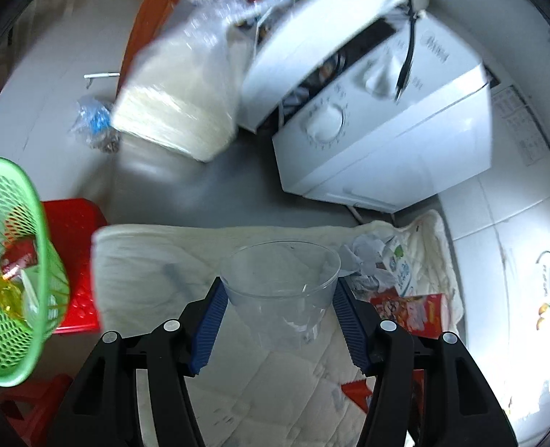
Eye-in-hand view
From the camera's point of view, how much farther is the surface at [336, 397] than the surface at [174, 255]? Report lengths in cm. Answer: 4.0
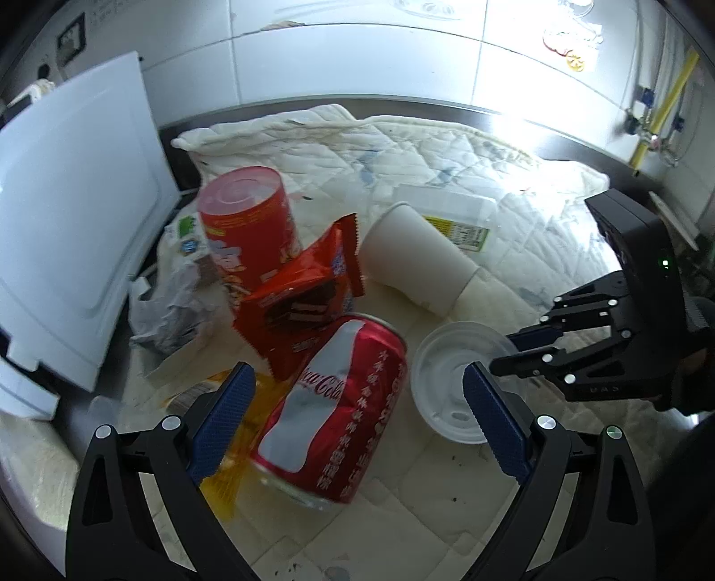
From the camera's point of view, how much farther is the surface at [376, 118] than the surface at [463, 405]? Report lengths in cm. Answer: 9.4
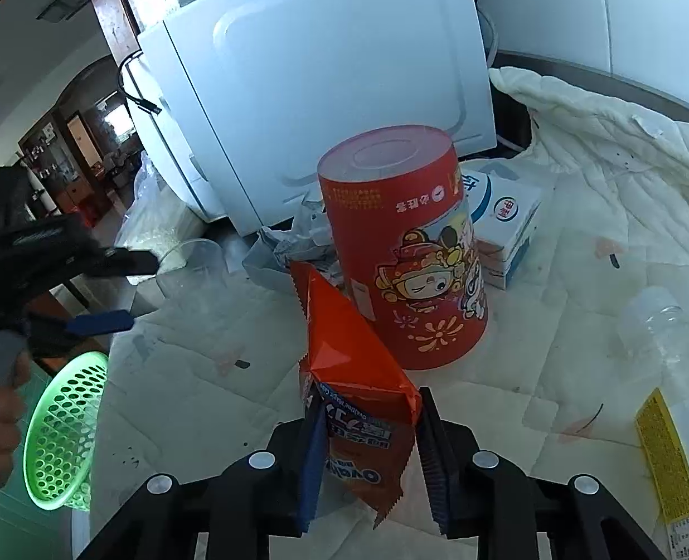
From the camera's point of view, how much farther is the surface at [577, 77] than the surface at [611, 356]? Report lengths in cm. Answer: 7.2
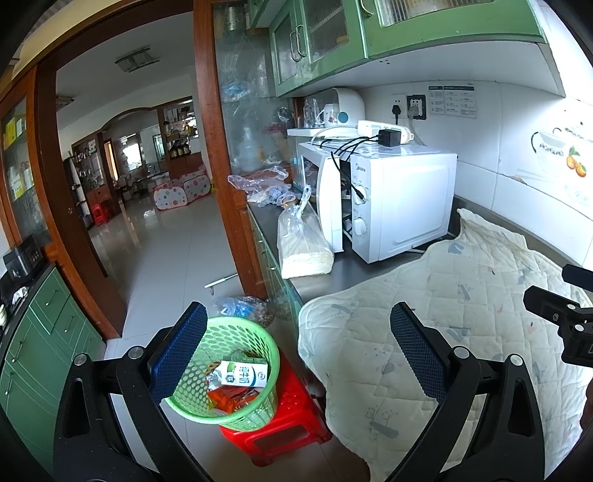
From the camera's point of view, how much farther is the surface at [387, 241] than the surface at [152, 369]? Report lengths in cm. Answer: 43.2
